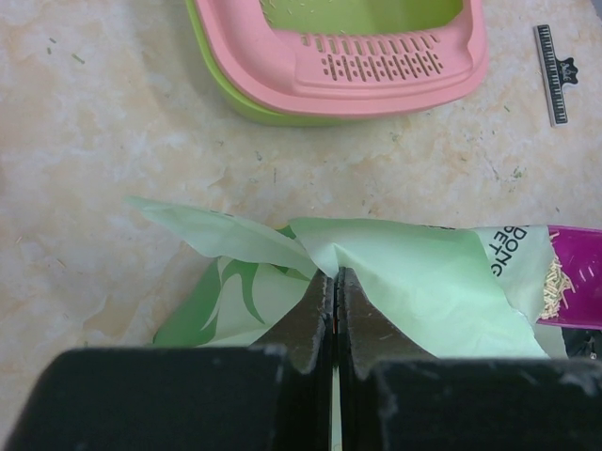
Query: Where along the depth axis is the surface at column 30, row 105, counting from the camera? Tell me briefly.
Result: Close to 35.3 cm.
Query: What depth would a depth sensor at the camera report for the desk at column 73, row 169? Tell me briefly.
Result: It's roughly 35.3 cm from the lens.
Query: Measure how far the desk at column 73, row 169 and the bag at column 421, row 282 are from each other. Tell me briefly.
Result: The distance is about 31.1 cm.
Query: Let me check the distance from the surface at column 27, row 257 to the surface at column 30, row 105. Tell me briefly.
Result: ~12.6 cm
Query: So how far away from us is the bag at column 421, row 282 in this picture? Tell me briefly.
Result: Somewhere near 16.7 cm.
